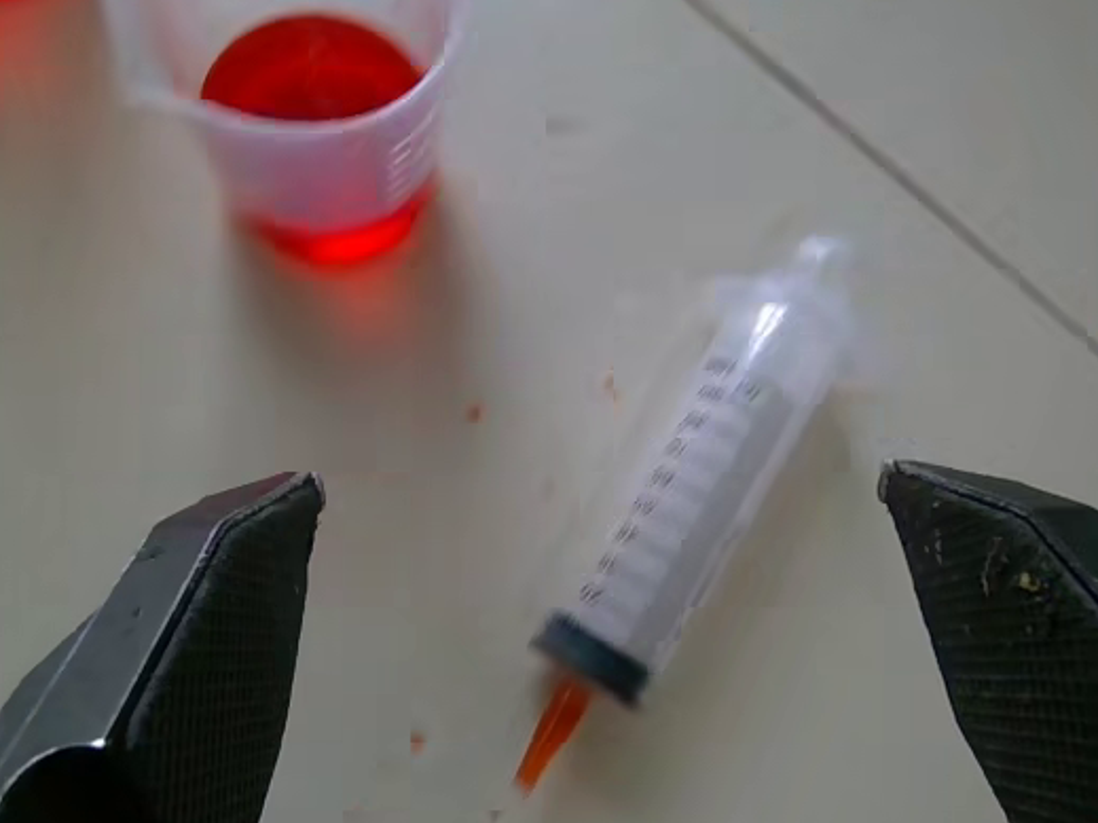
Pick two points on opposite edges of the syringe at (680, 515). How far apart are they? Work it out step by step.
Physical size ≈ 3.6 cm
Endpoints: (628, 485), (734, 547)
Apparent size = sqrt((734 - 628)^2 + (547 - 485)^2) = 123 px
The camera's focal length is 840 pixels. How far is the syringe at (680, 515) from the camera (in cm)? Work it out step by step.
Distance = focal length * physical size / apparent size = 840 * 3.6 / 123 = 24.6 cm
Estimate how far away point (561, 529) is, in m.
0.250
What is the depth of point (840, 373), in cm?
27.4
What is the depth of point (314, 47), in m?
0.229
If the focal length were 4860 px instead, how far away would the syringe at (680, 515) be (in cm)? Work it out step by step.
Distance = focal length * physical size / apparent size = 4860 * 3.6 / 123 = 142.2 cm
